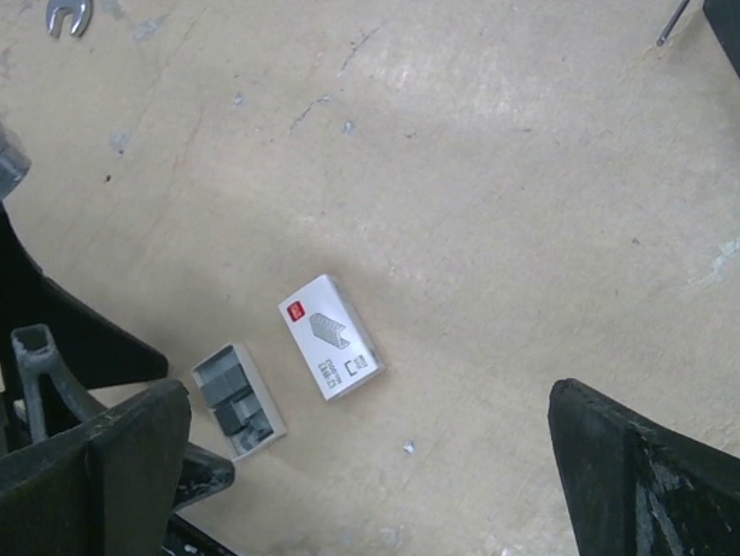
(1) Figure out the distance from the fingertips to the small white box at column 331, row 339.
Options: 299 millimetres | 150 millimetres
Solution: 150 millimetres
